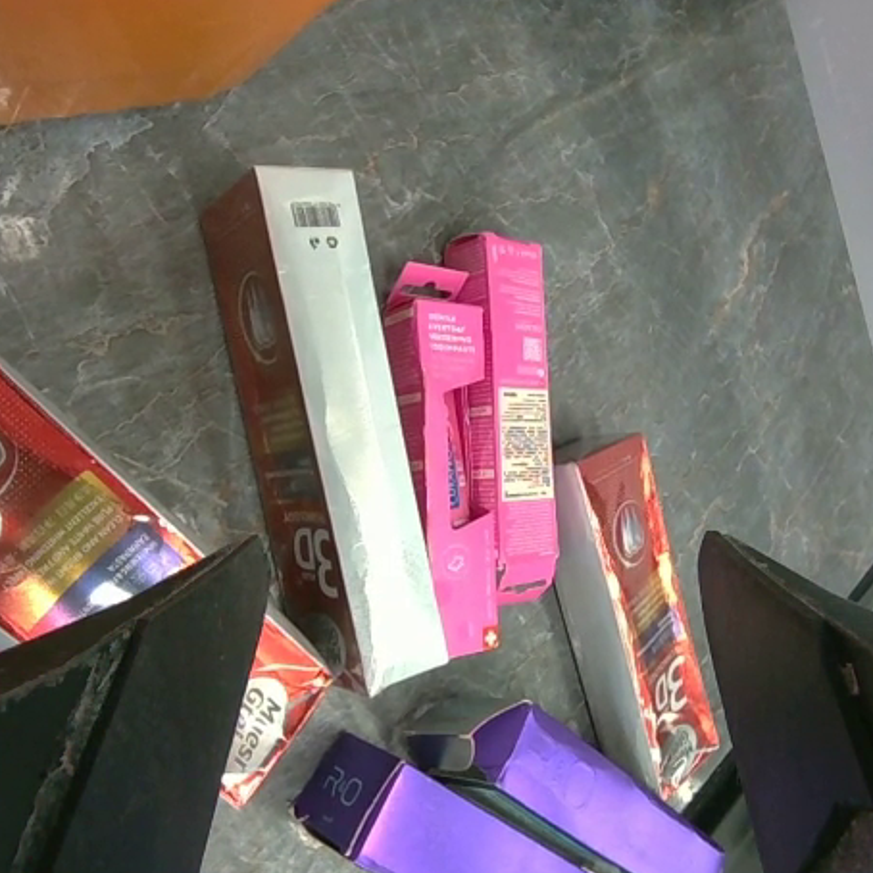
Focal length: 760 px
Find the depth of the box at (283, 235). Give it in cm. 26.3 cm from the camera.
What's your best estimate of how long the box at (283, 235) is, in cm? Roughly 19.1 cm.
